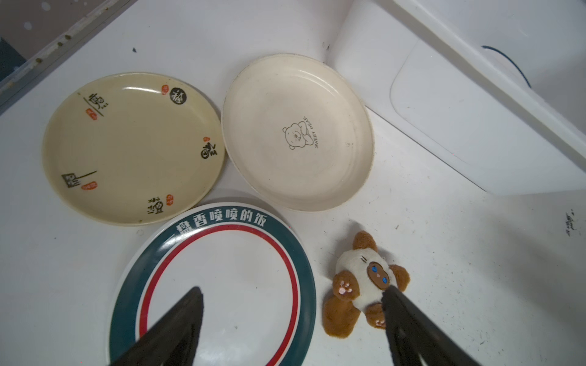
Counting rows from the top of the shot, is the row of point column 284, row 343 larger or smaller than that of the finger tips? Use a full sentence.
The row number is larger for point column 284, row 343.
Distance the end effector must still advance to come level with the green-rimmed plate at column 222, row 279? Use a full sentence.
The approach-axis offset between the TCP and the green-rimmed plate at column 222, row 279 is 82 mm.
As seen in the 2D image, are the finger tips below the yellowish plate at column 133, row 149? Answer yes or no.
Yes.
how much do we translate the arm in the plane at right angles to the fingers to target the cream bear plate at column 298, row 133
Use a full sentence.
The end effector points straight at the cream bear plate at column 298, row 133 after shifting 12 mm to the right and 15 mm up.
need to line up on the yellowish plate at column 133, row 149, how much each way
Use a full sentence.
The gripper is lined up with the yellowish plate at column 133, row 149 once it moves 160 mm to the left and 18 mm up.
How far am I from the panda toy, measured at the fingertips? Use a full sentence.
The gap from the gripper tips to the panda toy is around 155 mm.
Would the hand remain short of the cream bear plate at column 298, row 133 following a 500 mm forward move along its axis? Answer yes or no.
No
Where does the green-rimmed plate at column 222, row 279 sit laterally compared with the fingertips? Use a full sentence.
The lateral move that lines the hand up with the green-rimmed plate at column 222, row 279 is 68 mm to the left.
